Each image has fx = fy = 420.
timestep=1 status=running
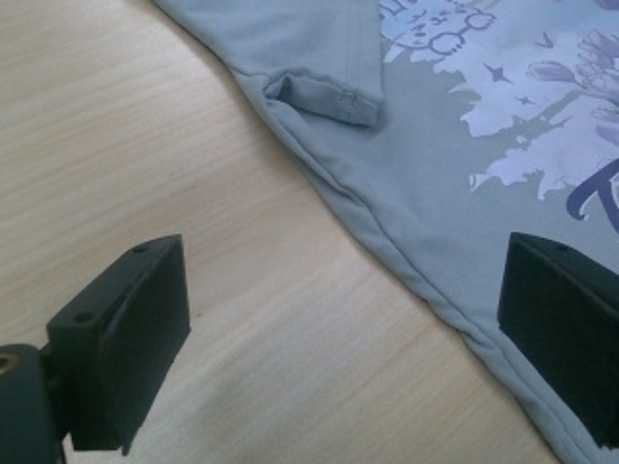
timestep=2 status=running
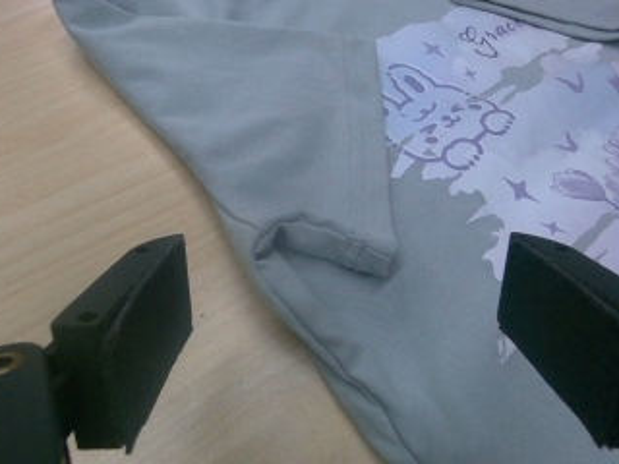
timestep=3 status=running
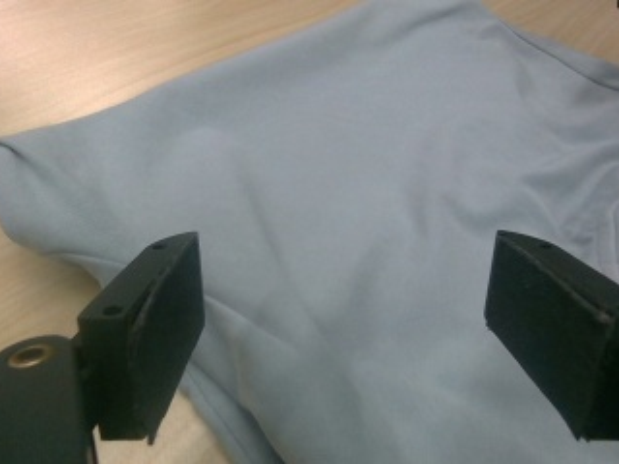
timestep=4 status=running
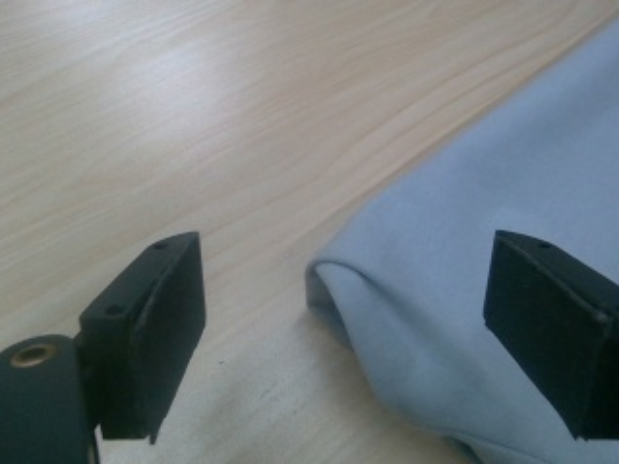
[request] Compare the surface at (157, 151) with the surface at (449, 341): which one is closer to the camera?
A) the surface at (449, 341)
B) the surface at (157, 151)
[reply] A
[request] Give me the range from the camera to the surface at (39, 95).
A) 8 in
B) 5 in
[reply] A
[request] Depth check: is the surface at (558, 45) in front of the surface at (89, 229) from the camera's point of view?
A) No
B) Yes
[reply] A
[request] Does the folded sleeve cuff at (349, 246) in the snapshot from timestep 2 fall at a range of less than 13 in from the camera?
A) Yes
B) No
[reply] A
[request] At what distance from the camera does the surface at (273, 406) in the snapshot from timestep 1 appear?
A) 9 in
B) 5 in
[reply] B
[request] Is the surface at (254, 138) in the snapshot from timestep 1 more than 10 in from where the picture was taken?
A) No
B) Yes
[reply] A
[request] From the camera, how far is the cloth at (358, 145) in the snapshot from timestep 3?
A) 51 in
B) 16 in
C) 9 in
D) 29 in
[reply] C
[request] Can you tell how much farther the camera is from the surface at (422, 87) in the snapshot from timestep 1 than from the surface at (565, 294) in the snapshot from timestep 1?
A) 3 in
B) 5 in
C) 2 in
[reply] B
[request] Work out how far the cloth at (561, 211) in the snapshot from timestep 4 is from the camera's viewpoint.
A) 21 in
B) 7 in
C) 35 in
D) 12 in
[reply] B
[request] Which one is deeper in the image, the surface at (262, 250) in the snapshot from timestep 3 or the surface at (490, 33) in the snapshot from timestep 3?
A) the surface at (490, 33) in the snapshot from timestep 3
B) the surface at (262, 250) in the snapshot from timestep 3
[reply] A
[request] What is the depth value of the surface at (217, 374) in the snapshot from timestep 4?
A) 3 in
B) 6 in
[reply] B
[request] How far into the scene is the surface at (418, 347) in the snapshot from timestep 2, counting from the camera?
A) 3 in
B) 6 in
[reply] B
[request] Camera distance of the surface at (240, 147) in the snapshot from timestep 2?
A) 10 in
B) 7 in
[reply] B
